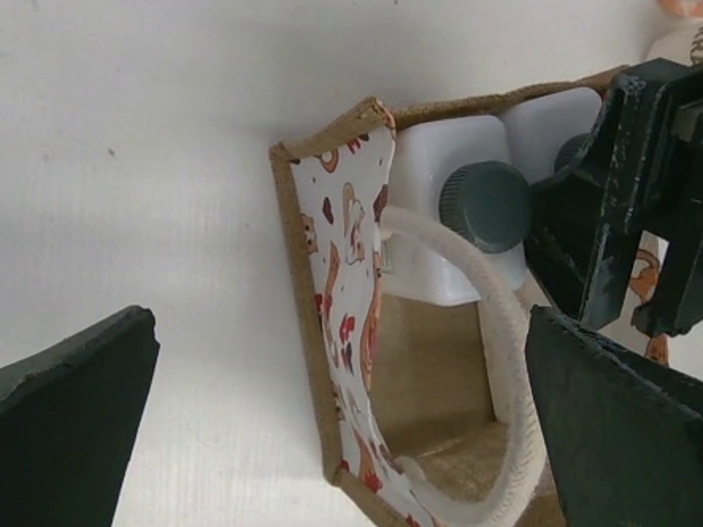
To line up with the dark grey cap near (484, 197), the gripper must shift right.
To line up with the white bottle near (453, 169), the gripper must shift right.
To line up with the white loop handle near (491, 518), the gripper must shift right.
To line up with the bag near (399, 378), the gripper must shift right.
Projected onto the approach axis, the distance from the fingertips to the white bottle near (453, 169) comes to 9.9 centimetres.
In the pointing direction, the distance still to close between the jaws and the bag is 11.5 centimetres.
